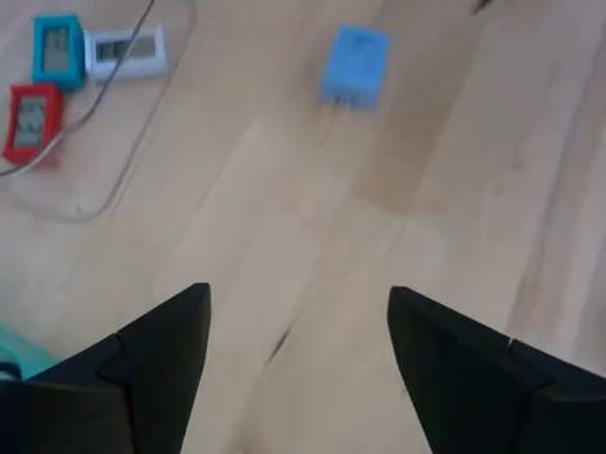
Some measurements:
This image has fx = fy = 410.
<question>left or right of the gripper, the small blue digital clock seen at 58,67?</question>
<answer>left</answer>
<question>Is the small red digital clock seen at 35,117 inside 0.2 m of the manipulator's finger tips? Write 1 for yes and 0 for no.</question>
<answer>0</answer>
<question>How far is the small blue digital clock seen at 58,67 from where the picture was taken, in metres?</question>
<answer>0.323</answer>
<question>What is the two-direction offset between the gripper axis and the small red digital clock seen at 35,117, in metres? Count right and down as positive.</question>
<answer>-0.182, -0.031</answer>
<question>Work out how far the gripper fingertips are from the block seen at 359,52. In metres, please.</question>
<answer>0.276</answer>
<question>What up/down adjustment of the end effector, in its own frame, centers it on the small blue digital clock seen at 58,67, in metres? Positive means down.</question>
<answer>-0.068</answer>
